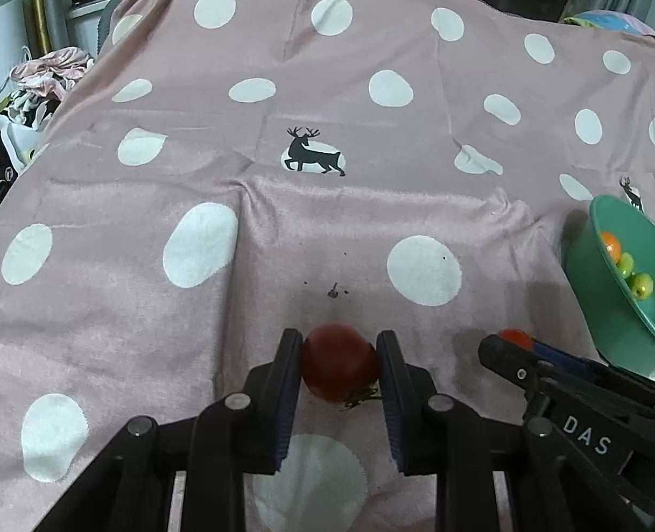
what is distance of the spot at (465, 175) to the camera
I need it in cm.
32.9cm.
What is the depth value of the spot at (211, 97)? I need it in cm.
39.8cm.
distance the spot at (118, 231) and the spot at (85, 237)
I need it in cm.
3.7cm.
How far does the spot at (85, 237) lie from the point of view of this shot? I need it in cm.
23.6cm.
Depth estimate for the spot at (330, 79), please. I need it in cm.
42.1cm.
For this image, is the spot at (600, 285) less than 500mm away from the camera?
Yes.
